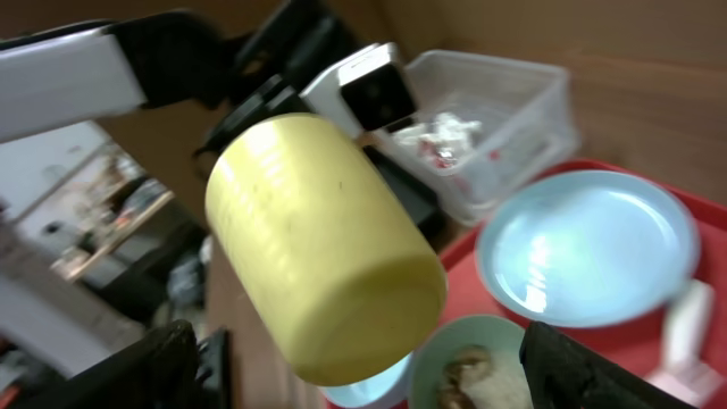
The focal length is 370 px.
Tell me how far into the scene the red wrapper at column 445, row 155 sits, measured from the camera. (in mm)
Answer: 526 millimeters
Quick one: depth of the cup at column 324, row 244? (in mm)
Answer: 103 millimeters
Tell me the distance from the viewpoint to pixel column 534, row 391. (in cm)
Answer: 8.9 centimeters
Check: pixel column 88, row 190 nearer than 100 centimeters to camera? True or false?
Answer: false
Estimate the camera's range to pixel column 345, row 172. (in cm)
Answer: 12.2 centimeters
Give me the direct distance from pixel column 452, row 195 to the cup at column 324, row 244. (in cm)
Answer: 37.6 centimeters
